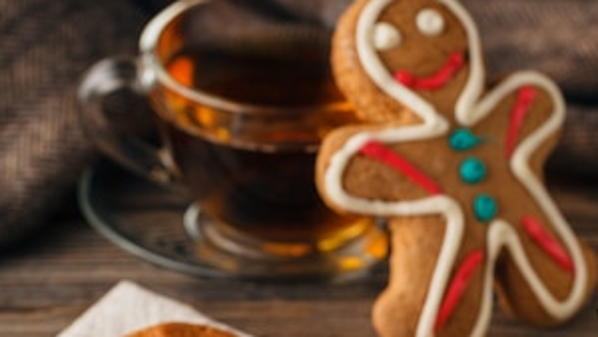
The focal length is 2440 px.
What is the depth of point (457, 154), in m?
0.875
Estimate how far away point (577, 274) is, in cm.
90.0
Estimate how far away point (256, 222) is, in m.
0.935
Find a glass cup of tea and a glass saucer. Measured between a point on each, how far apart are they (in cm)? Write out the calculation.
Glass cup of tea: at (238, 124), depth ≈ 89.7 cm
Glass saucer: at (190, 238), depth ≈ 96.1 cm
Offset in the image plane ≈ 4.4 cm
Depth offset = 96.1 − 89.7 = 6.4 cm
Total distance = √(offset in the image plane² + depth offset²) = √(4.4² + 6.4²) = 7.8 cm
